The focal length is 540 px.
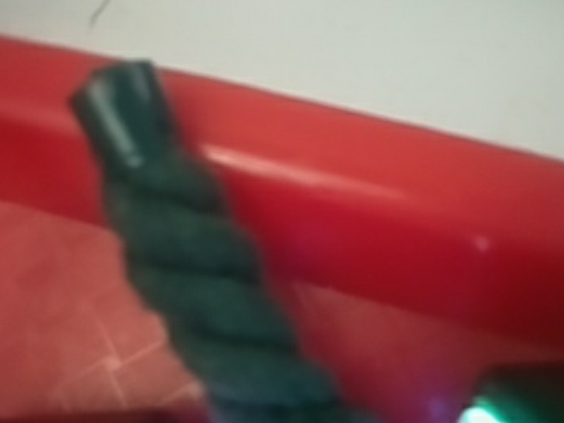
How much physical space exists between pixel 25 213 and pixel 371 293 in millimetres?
49

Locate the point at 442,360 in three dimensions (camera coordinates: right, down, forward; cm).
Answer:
(2.0, 1.9, 6.5)

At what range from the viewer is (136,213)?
57 millimetres

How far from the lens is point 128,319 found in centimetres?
7.2

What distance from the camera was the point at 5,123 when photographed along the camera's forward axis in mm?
66

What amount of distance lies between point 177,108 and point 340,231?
0.02 m

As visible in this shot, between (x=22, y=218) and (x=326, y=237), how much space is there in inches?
1.73

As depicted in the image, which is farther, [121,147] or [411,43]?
[411,43]

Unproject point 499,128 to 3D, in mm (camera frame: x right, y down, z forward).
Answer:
(31, -12, 75)

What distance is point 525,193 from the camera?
54 mm

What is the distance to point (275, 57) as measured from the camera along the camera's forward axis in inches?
3.27

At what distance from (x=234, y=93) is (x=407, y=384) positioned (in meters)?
0.04

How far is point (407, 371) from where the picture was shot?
0.215 ft

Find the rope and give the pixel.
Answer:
(210, 280)

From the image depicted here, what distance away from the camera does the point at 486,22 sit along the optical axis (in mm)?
80

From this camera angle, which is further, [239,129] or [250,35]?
[250,35]

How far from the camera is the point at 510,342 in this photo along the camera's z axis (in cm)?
6.5

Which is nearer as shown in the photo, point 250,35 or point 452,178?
point 452,178
